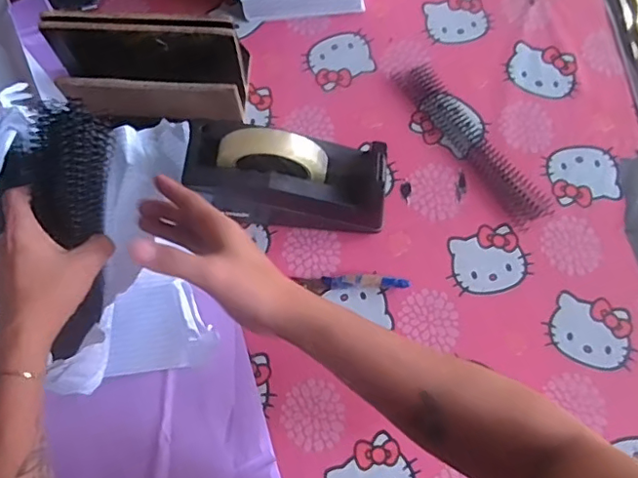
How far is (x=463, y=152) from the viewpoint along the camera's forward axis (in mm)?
651

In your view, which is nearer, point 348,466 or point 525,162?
point 348,466

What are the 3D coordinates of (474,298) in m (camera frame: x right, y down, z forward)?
(0.167, 0.064, 0.596)

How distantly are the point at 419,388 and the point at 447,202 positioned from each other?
289mm

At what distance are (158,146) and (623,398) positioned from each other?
56.3 centimetres

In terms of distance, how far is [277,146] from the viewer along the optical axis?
1.695ft

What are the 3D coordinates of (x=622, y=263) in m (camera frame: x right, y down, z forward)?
(0.332, 0.027, 0.609)

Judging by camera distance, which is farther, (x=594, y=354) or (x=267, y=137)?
(x=594, y=354)

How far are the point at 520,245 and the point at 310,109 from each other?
29.1 centimetres

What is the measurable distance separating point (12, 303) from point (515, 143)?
55.0cm

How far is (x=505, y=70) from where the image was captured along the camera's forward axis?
0.691 meters

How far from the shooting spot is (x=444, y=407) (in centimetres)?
39.5

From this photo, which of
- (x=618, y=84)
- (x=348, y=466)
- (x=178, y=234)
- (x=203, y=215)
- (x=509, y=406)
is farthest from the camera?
(x=618, y=84)

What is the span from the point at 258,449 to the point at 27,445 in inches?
8.79

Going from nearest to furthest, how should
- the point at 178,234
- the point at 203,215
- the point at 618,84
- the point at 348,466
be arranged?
the point at 203,215
the point at 178,234
the point at 348,466
the point at 618,84

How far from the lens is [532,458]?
14.59 inches

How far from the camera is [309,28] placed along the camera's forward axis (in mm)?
724

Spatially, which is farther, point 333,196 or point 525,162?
point 525,162

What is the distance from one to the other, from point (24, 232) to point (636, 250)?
615 millimetres

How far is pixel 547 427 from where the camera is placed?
1.203ft

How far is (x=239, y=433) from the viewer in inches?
21.60

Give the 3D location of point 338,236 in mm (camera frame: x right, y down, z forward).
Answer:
(21, -3, 617)

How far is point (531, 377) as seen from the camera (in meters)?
0.573
